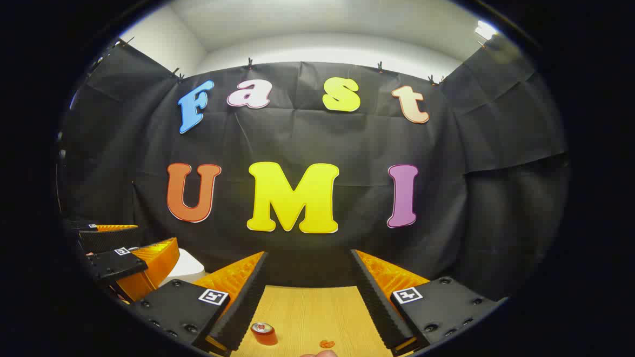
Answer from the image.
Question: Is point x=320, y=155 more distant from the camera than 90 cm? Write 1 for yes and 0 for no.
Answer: 0

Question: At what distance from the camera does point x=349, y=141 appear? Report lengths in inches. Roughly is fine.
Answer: 29 in

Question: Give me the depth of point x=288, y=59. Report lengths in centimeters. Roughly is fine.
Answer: 83 cm

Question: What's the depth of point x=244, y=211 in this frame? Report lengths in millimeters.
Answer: 633 mm

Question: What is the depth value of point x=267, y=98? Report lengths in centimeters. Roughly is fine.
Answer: 75 cm

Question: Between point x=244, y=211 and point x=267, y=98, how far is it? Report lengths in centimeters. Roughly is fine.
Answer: 62 cm

